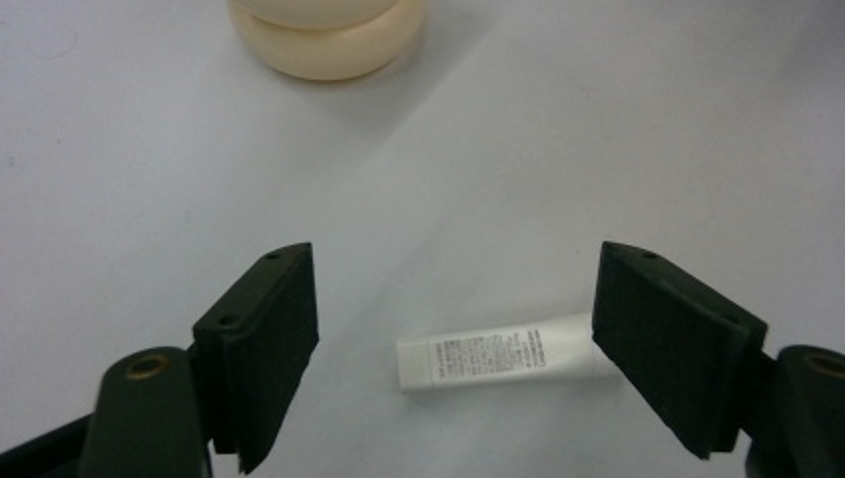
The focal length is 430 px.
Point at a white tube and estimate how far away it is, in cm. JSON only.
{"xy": [499, 355], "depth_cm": 16.4}
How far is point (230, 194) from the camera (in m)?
0.215
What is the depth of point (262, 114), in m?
0.230
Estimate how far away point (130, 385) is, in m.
0.063
